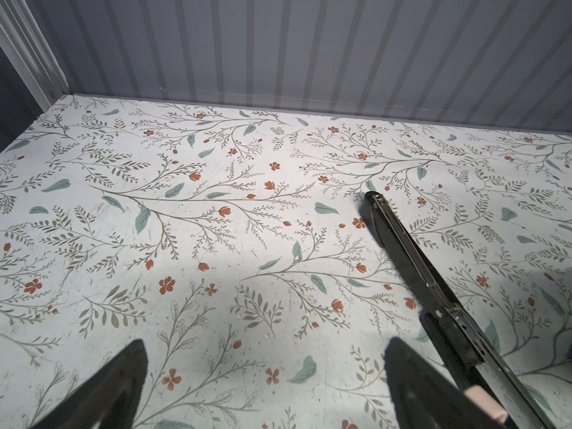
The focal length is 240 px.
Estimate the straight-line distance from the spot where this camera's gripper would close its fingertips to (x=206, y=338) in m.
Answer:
0.146

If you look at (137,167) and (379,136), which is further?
(379,136)

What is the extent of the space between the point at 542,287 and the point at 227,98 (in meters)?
0.536

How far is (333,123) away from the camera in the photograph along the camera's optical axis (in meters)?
0.450

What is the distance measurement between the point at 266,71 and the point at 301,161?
0.646 feet

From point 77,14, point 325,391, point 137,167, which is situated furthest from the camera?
point 77,14

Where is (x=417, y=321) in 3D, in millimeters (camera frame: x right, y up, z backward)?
(129, -99, -251)

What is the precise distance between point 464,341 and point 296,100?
1.439ft

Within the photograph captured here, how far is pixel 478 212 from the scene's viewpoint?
357 mm

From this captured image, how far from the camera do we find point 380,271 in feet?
0.920

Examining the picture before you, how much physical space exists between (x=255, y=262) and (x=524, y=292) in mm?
298

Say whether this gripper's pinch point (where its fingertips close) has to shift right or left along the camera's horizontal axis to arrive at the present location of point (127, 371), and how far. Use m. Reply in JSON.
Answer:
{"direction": "left", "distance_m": 0.045}

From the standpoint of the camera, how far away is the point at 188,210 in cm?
29.4

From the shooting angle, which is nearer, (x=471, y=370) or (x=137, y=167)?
(x=471, y=370)

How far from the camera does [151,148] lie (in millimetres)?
354

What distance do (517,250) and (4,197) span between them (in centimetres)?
63.9

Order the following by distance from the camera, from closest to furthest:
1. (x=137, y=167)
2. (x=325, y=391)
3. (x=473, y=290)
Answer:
1. (x=325, y=391)
2. (x=473, y=290)
3. (x=137, y=167)

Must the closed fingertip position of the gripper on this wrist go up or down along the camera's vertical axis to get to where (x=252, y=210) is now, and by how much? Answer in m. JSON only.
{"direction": "up", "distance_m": 0.056}

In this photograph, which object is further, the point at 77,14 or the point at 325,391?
the point at 77,14

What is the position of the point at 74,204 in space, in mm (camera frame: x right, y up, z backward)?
(-263, 11, -277)

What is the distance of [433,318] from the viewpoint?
9.68 inches

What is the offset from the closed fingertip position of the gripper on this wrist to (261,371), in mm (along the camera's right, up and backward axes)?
(-13, -75, -112)

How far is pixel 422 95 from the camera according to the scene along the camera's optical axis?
1.626ft

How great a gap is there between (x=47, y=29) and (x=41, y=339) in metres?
0.480

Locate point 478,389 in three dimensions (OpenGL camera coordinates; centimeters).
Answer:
(12.0, -10.3, -16.2)

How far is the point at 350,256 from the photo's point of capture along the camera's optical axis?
287mm

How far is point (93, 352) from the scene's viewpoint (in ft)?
0.634
